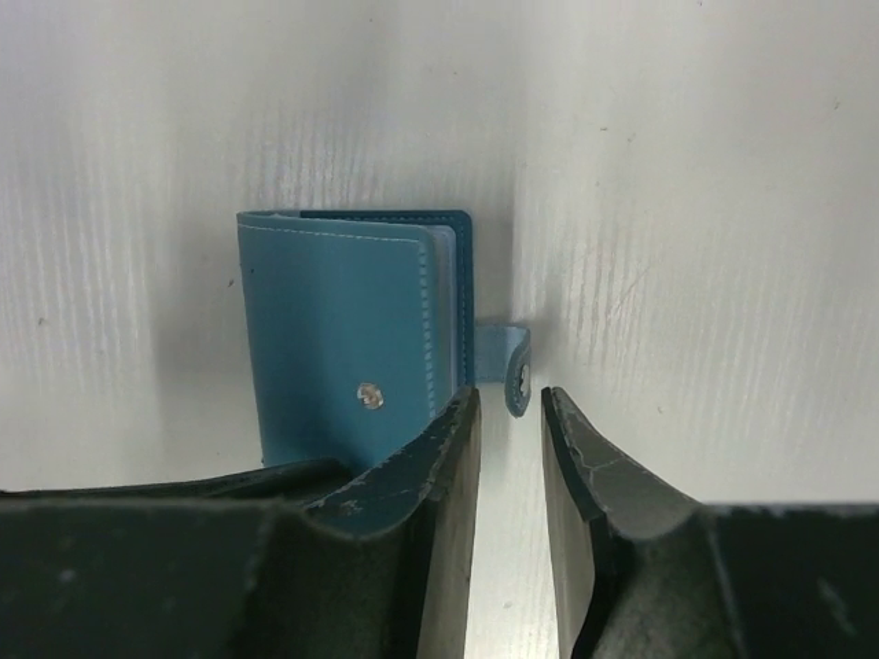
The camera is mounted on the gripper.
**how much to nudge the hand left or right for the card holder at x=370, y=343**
3.9 cm left.

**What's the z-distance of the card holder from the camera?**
Approximately 16.8 cm.

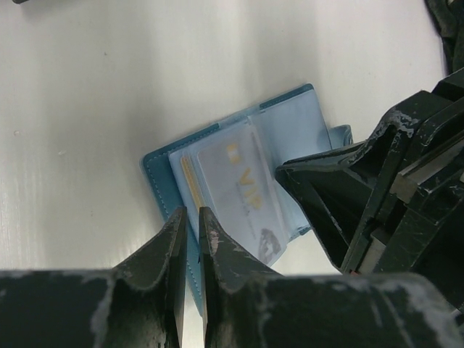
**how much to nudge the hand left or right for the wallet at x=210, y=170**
1.0 cm right.

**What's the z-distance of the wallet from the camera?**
Approximately 18.5 cm.

